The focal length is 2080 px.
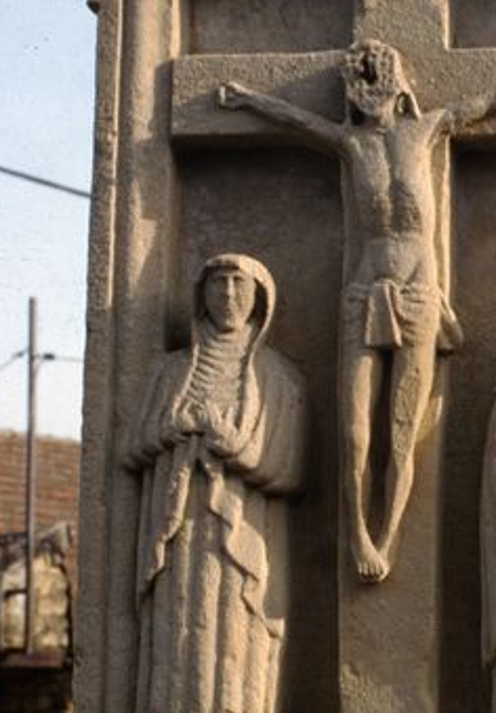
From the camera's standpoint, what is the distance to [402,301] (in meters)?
6.98

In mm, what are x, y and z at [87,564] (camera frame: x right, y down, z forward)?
(-553, 715, 7168)

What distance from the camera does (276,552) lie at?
23.2 ft

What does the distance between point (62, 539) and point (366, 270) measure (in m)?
12.2

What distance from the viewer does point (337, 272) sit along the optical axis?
24.0 feet

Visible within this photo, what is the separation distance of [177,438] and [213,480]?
186 millimetres

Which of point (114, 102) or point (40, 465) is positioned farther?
point (40, 465)

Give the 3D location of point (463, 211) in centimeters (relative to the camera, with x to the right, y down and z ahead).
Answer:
(75, -51, 729)

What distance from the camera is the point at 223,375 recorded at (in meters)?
7.09

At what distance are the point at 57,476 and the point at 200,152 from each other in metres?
15.1

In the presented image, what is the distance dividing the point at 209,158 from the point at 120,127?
0.33 meters

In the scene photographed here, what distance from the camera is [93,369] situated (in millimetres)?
7289

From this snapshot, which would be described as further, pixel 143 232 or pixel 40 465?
pixel 40 465

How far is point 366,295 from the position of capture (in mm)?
7022

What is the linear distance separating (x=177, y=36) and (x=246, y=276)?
3.35ft

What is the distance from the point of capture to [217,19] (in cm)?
766

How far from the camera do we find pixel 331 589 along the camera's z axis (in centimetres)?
718

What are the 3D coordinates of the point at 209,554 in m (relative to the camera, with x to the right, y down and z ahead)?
(-0.13, 0.66, 6.97)

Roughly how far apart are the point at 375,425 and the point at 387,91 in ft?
3.78

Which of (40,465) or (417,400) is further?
(40,465)

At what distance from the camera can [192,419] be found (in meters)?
6.99
